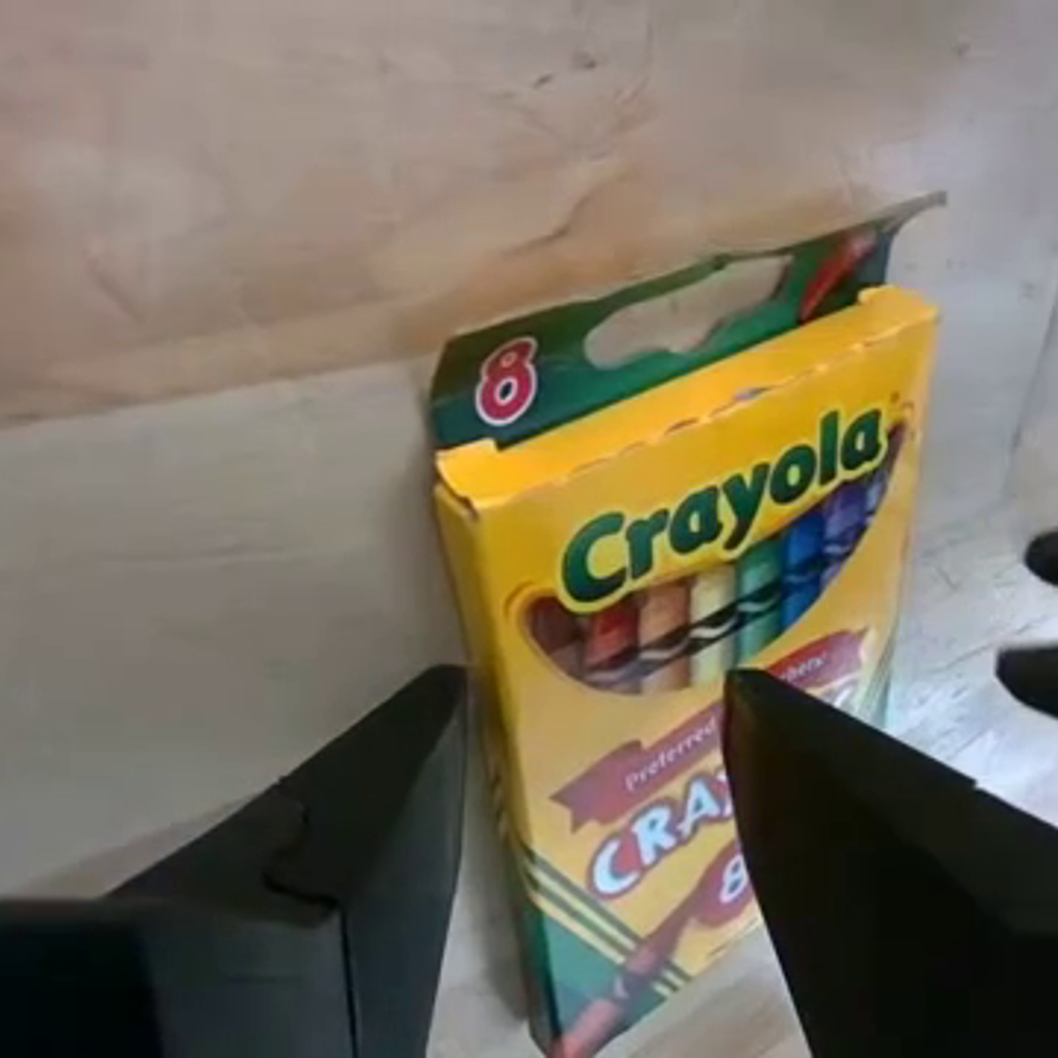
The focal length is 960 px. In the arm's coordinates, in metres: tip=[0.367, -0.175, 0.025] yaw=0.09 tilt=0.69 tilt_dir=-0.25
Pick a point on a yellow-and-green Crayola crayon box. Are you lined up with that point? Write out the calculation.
Yellow-and-green Crayola crayon box: at (703, 589)
Spot straight below the gripper: (591, 700)
Offset right in the picture ≈ 0.017 m
Offset up in the picture ≈ 0.009 m
Picture right, in the arm's axes = (cos(yaw), sin(yaw)) = (cos(0.09), sin(0.09)) = (0.996, 0.090)
Picture up, in the arm's axes = (-sin(yaw), cos(yaw)) = (-0.090, 0.996)
Move = offset right * picture right + offset up * picture up = 0.017 * (0.996, 0.090) + 0.009 * (-0.090, 0.996) = (0.016, 0.010) m
New position = tip + move = (0.367, -0.175) + (0.016, 0.010) = (0.383, -0.165) m
Length of the move = sqrt(0.016^2 + 0.010^2) = 0.019 m
Lined up (within 0.02 m)? 0.019 < 0.02, so yes
